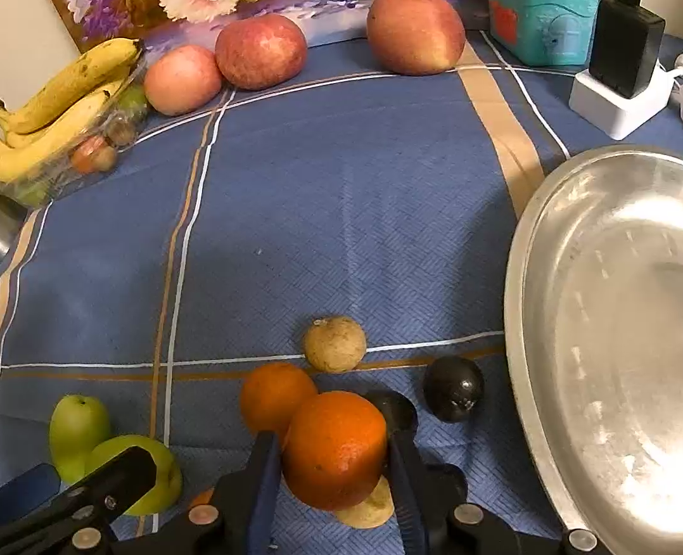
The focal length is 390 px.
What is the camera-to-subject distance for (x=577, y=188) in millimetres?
170

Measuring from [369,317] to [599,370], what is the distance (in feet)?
0.373

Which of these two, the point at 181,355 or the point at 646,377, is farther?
the point at 181,355

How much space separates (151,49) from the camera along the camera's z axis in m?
0.325

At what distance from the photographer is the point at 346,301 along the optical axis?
18.9cm

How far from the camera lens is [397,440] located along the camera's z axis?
106 mm

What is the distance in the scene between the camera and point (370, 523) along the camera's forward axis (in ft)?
0.409

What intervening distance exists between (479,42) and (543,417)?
1.089ft

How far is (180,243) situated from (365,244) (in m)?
0.120

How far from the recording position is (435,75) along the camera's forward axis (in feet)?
0.890

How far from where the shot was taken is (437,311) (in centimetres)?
17.6

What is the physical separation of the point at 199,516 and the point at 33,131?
0.433 metres

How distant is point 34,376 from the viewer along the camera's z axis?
215 millimetres

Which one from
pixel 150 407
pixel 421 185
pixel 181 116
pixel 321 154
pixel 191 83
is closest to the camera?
pixel 150 407

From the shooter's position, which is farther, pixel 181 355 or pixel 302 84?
pixel 302 84

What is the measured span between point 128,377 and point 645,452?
274 millimetres

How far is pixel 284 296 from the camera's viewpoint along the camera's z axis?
0.653 feet

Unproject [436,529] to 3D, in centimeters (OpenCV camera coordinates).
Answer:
(2.0, 5.1, 6.6)

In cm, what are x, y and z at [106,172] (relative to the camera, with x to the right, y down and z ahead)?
(-21.6, -10.8, 30.9)

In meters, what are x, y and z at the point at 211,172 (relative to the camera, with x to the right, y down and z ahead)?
(-0.092, -0.078, 0.263)

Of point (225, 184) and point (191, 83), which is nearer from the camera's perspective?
point (225, 184)

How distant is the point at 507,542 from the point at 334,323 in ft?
0.382

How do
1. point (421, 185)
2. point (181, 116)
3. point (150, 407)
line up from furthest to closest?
point (181, 116), point (421, 185), point (150, 407)
